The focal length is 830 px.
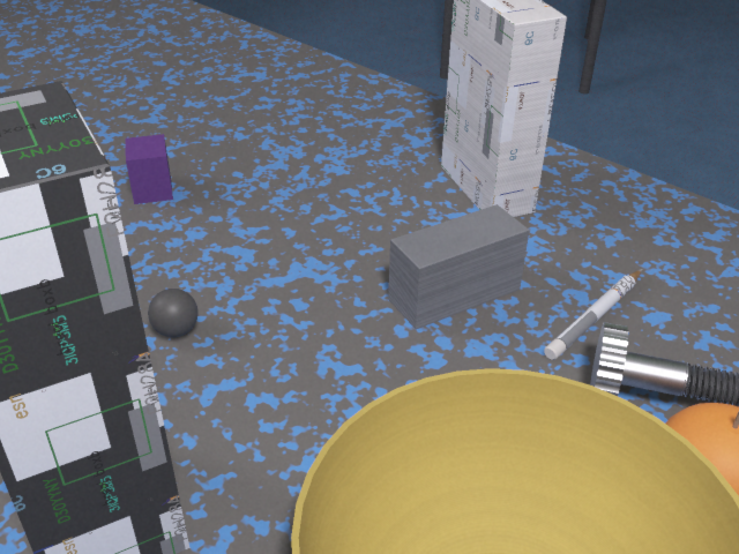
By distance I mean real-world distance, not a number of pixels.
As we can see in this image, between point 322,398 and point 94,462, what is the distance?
0.171 m

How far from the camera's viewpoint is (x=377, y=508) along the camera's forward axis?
402mm

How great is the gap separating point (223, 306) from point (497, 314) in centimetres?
18.4

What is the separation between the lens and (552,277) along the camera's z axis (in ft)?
1.939

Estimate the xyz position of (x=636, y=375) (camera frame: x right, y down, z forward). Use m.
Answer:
(0.151, 0.056, 0.476)

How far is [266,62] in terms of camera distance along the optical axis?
871mm

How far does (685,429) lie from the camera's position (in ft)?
1.355

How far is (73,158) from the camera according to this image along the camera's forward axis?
28.0cm

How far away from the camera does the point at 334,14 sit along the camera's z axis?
2.697 m

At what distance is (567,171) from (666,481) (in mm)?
367

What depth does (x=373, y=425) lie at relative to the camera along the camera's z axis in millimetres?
396

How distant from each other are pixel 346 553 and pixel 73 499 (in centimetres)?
12.4

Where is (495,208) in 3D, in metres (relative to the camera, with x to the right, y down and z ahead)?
(0.085, -0.047, 0.566)

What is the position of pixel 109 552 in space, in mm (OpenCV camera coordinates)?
(-122, 129, 387)

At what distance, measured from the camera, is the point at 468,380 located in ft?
1.347

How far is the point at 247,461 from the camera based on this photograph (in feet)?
1.506
